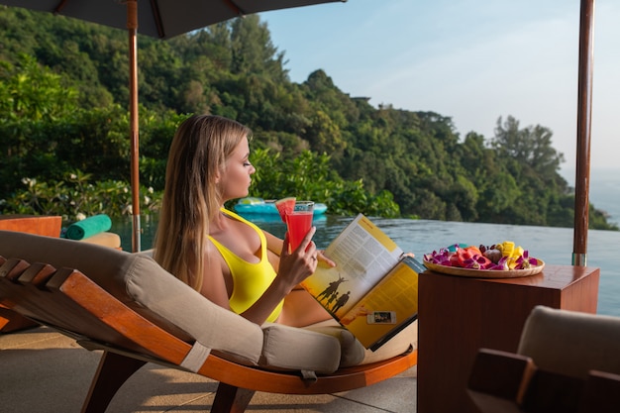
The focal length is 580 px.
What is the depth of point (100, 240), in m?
3.543
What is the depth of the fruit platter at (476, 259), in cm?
151.5
